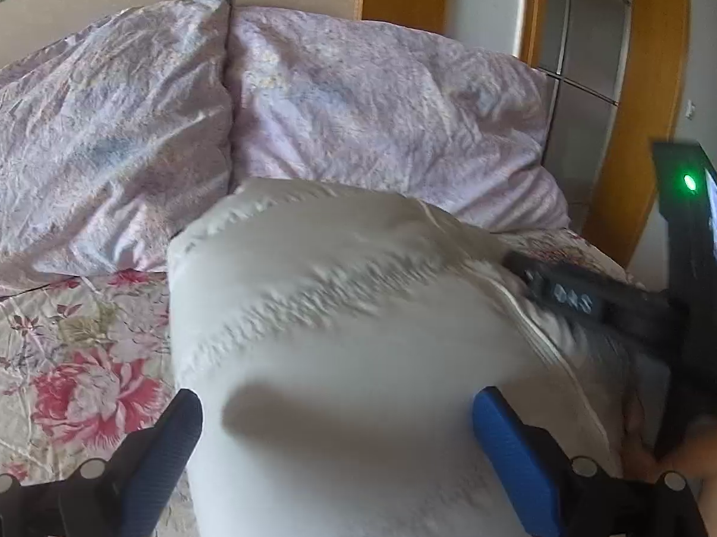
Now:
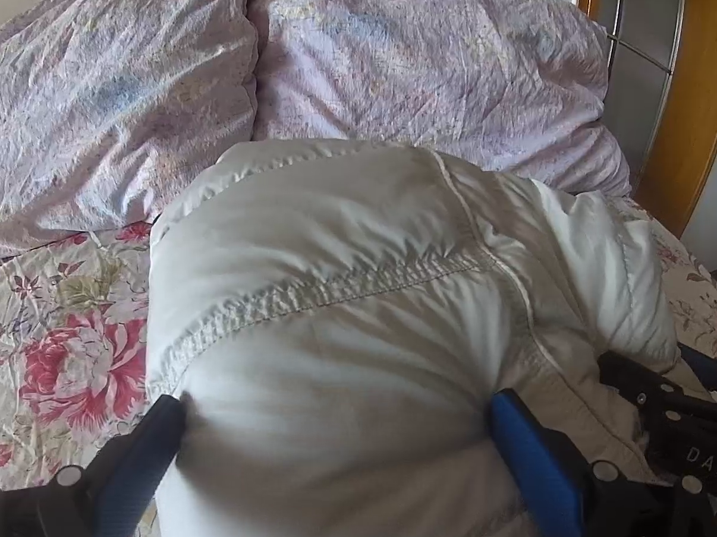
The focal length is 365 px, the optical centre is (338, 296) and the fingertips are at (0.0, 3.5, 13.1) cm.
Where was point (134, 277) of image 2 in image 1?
[131, 318]
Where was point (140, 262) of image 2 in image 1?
[134, 306]
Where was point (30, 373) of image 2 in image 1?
[41, 402]
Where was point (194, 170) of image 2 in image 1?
[179, 224]
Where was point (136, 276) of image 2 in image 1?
[132, 317]
